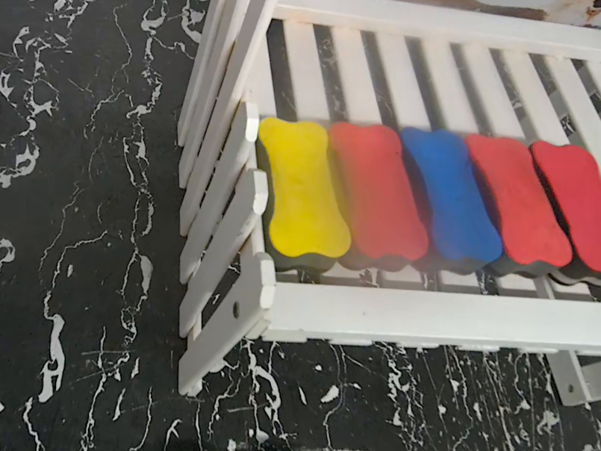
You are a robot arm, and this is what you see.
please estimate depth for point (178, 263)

About 36.1 cm

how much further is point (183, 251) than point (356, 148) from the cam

About 8.7 cm

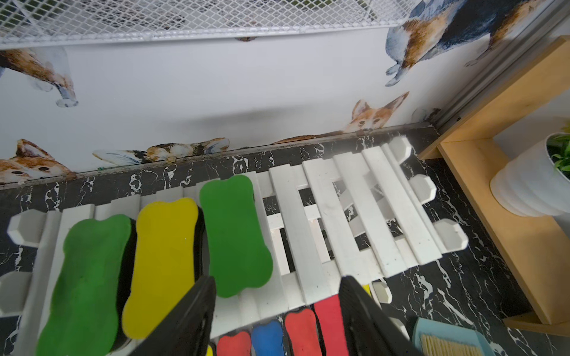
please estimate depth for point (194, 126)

About 43.5 cm

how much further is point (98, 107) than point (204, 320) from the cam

About 26.5 cm

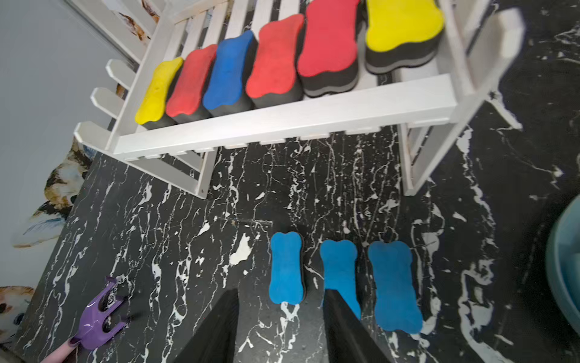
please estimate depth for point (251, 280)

About 25.6 cm

